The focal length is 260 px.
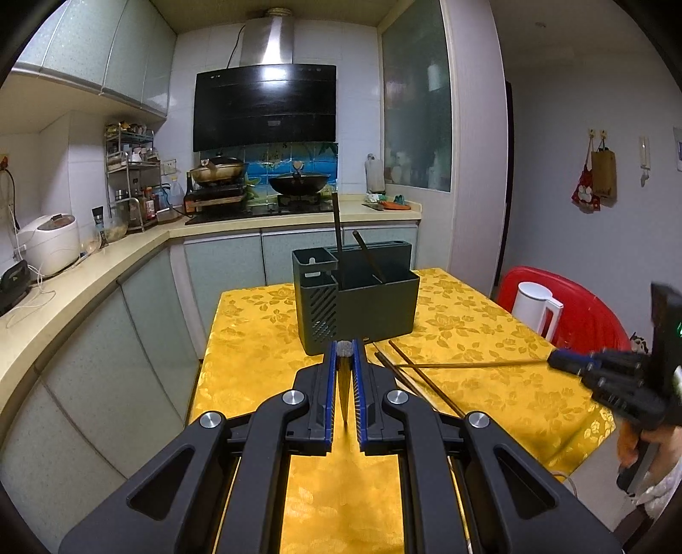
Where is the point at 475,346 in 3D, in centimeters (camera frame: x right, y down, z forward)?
(25.4, 11.9, 43.8)

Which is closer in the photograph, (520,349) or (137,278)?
(520,349)

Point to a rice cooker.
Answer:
[49, 243]

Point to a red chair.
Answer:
[588, 315]

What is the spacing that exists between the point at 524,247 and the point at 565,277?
0.493 m

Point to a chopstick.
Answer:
[343, 396]

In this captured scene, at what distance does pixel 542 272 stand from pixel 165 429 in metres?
1.545

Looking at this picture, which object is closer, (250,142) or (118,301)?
(118,301)

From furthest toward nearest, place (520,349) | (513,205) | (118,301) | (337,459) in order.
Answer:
(513,205), (118,301), (520,349), (337,459)

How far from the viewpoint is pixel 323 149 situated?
59.12 inches

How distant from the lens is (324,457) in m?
0.253

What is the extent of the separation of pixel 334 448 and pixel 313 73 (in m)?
1.691

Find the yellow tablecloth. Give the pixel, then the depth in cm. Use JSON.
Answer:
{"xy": [469, 341], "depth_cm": 45.1}

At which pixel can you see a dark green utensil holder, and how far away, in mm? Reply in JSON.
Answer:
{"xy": [356, 294], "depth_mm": 409}

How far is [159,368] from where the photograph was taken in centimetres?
78.4

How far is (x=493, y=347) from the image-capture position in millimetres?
427

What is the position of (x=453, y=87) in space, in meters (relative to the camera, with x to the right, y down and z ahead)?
(0.451, -0.780, 0.757)

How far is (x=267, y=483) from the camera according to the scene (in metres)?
0.042

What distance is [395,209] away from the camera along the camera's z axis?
126.5cm

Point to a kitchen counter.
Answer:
(85,273)

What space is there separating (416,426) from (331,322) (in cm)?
35.9

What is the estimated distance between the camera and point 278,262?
1.154 meters

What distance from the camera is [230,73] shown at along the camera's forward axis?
1.055 m
